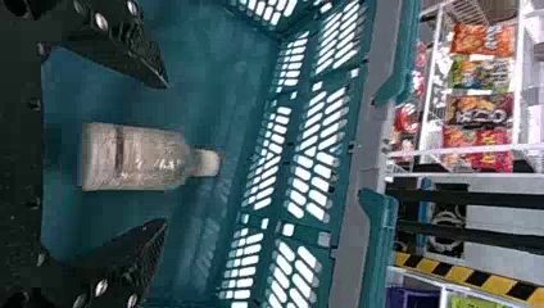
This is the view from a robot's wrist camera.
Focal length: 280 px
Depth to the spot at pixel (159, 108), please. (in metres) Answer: About 0.369 m.
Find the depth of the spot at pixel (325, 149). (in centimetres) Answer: About 28.9 cm.
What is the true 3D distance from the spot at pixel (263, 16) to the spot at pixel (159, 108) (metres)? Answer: About 0.209 m.
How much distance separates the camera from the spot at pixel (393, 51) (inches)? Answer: About 10.0 in.
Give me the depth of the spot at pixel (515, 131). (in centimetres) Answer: About 81.2 cm.
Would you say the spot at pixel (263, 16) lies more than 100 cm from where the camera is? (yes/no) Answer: No.
